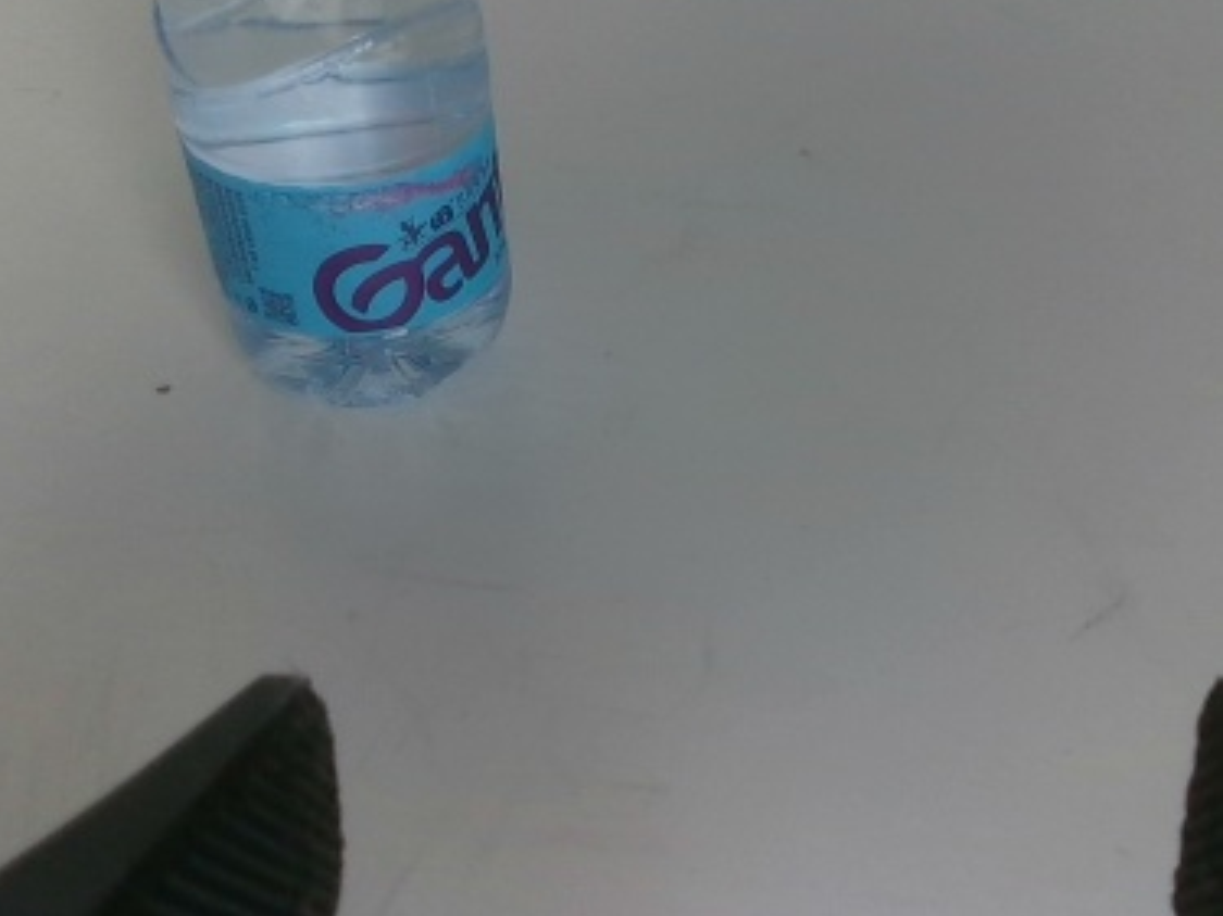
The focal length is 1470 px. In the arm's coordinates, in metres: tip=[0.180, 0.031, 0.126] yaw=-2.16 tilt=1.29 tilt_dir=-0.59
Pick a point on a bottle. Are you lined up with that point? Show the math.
Bottle: pixel (317, 11)
Spot straight below the gripper: below the image
Offset right in the image ≈ -0.077 m
Offset up in the image ≈ 0.184 m
Image right, in the arm's axes = (cos(yaw), sin(yaw)) = (cos(-2.16), sin(-2.16)) = (-0.556, -0.831)
Image up, in the arm's axes = (-sin(yaw), cos(yaw)) = (0.831, -0.556)
Move = offset right × image right + offset up × image up = -0.077 × (-0.556, -0.831) + 0.184 × (0.831, -0.556) = (0.196, -0.038) m
Goal = tip + move = (0.180, 0.031) + (0.196, -0.038) = (0.376, -0.007) m
Distance to move = √(0.196² + (-0.038)²) = 0.200 m
Lined up (within 0.02 m)? 0.200 ≥ 0.02, so no
